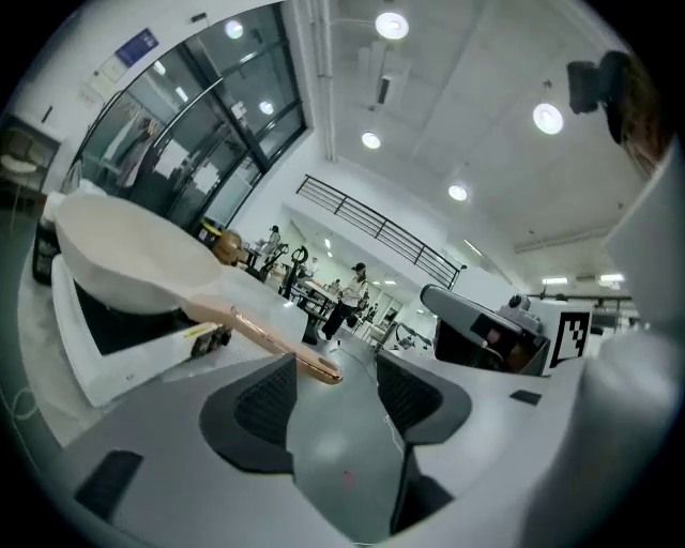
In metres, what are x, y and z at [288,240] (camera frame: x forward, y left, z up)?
(6.124, 1.988, 1.336)

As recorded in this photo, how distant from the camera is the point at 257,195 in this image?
354.4 cm

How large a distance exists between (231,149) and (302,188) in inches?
106.54

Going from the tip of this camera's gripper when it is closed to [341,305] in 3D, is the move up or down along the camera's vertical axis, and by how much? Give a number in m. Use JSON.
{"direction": "down", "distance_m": 0.570}

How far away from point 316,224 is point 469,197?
4.84 meters

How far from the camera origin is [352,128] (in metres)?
3.83

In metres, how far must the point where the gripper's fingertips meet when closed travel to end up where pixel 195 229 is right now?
4.05

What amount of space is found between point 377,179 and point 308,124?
274.5cm

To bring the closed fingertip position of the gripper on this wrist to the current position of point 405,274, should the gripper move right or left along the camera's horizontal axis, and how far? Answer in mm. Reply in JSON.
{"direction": "right", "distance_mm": 1967}

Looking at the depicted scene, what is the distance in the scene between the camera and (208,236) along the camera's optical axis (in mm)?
2819

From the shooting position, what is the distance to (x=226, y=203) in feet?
10.33

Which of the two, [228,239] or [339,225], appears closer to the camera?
[228,239]

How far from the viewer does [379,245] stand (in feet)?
15.55

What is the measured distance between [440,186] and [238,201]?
5.72m

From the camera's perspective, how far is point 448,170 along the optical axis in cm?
359.4

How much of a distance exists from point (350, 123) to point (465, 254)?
6.03 meters

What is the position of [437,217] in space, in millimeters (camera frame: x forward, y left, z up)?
(4849, -3329, 1922)

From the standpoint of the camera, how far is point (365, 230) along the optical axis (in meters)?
4.77

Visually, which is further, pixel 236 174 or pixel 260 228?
pixel 260 228

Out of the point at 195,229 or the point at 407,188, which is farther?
the point at 407,188

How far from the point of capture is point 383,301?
286.50 inches

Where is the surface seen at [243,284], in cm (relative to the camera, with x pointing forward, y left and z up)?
(89.9, 57.9, -6.0)

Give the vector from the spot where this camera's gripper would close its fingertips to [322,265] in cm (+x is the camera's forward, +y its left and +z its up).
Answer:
(609.0, 64.3, 37.4)

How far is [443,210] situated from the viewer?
4.72m

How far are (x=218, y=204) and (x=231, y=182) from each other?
577mm
